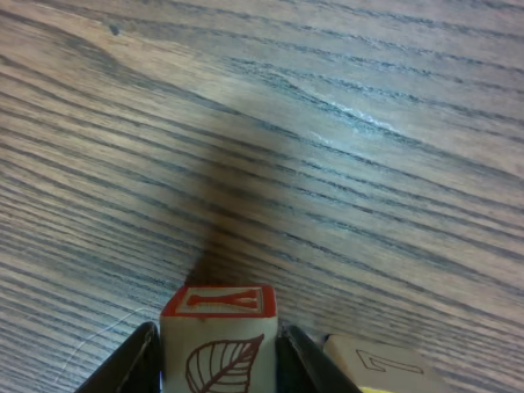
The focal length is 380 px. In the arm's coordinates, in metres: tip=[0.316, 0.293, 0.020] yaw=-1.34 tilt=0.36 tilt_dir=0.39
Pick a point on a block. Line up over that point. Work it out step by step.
Block: pixel (218, 319)
Going straight down, the gripper lands at: (218, 345)
Offset right in the picture ≈ 0.000 m
Offset up in the picture ≈ 0.010 m
Picture right, in the arm's axes = (cos(yaw), sin(yaw)) = (cos(-1.34), sin(-1.34)) = (0.229, -0.973)
Picture up, in the arm's axes = (-sin(yaw), cos(yaw)) = (0.973, 0.229)
Move = offset right × picture right + offset up × picture up = 0.000 × (0.229, -0.973) + 0.010 × (0.973, 0.229) = (0.010, 0.002) m
Goal = tip + move = (0.316, 0.293) + (0.010, 0.002) = (0.326, 0.295) m
Length of the move = √(0.010² + 0.002²) = 0.010 m
Lined up to begin with (within 0.02 m)? 0.010 < 0.02, so yes
